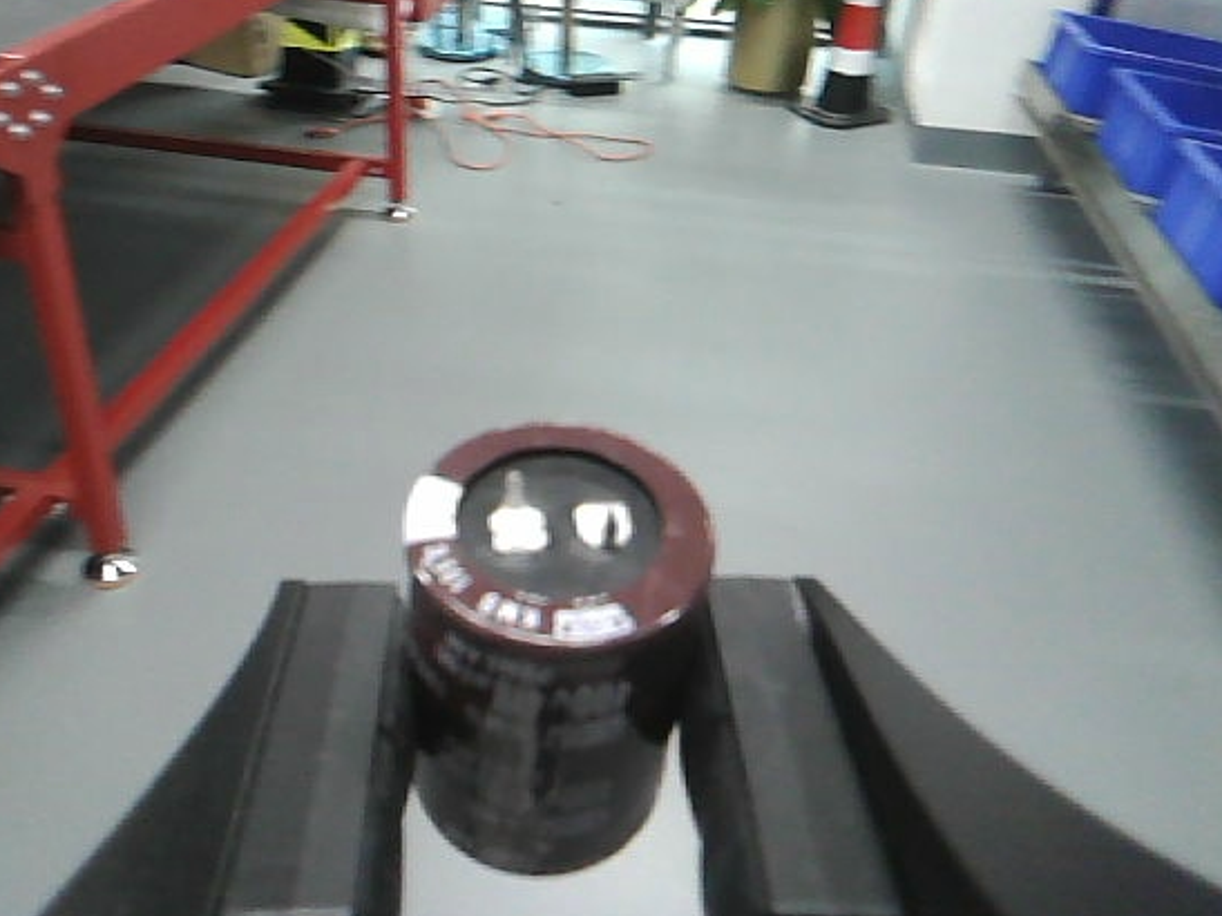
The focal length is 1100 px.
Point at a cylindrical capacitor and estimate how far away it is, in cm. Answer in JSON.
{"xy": [559, 541], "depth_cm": 10.9}
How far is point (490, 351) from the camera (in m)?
2.172
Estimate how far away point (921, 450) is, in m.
1.957
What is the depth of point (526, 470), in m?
0.115
